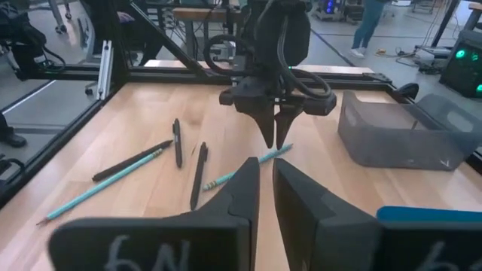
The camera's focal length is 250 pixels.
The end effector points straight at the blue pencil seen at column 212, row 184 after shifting 5.4 cm to the left and 13.9 cm down.
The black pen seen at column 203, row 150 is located 32.5 cm from the end effector's fingertips.
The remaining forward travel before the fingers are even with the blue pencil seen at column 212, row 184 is 21.5 cm.
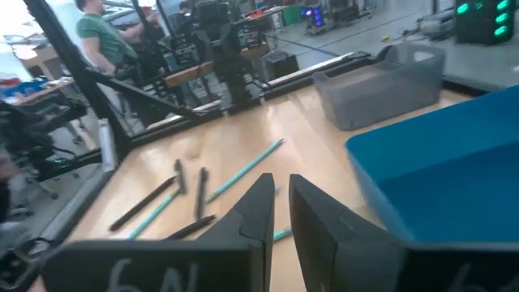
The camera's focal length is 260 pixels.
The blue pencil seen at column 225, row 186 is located 32.3 cm from the end effector's fingertips.
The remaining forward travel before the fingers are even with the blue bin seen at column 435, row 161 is 18.9 cm.
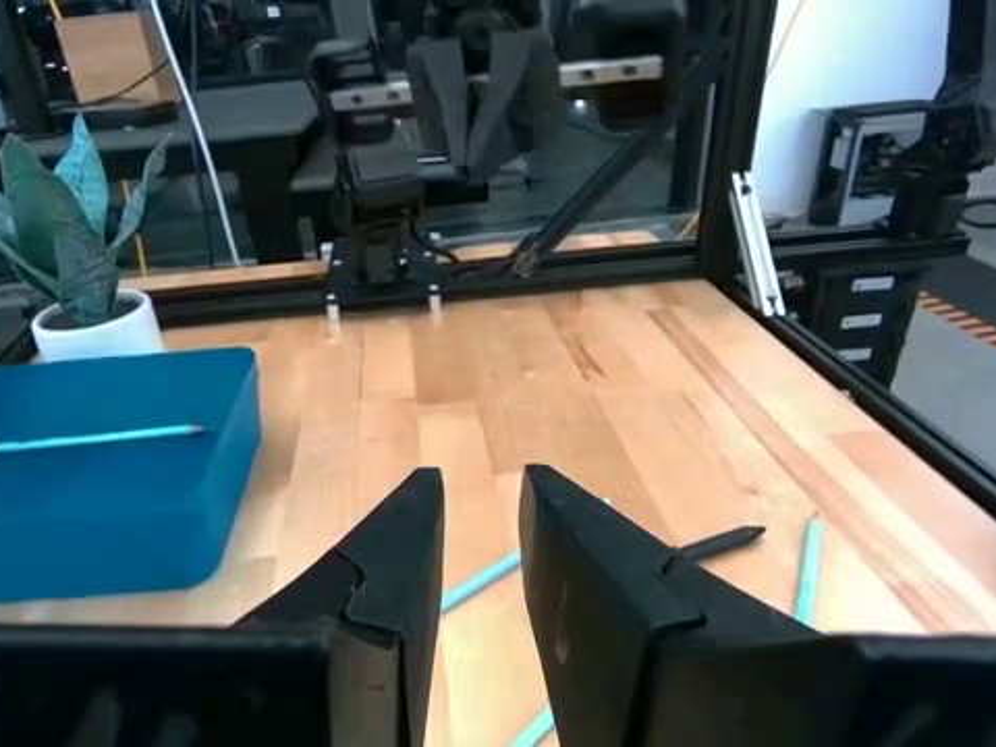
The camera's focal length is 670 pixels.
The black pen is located 32.7 cm from the end effector's fingertips.
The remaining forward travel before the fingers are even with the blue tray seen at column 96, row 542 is 21.2 cm.
